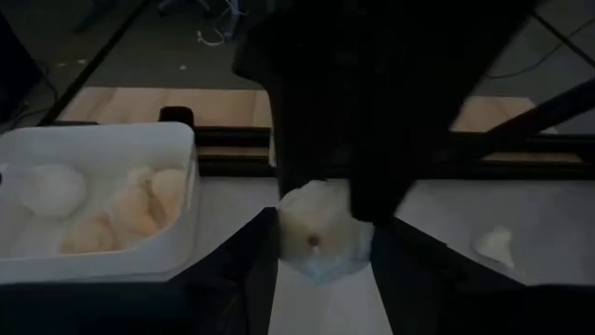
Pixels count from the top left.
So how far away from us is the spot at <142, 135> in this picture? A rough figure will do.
approximately 326 mm
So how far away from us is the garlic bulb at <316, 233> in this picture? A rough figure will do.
approximately 102 mm
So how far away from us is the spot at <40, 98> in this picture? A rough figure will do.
approximately 1801 mm
